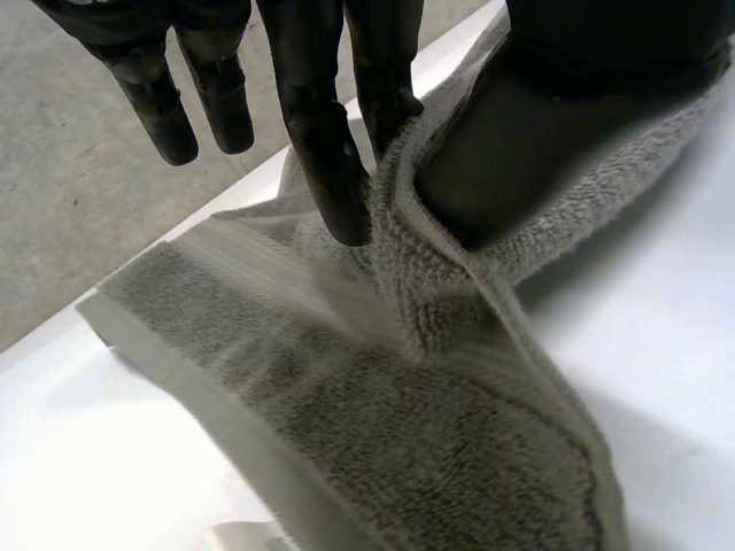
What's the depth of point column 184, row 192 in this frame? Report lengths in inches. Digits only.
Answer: 25.9
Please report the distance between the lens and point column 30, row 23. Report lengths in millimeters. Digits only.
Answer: 529
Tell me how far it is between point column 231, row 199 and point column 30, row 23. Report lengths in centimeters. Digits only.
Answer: 29.9
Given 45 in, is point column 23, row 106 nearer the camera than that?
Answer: yes
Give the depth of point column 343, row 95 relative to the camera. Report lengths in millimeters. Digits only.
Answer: 752
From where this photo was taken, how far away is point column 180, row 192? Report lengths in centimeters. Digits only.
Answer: 65.5
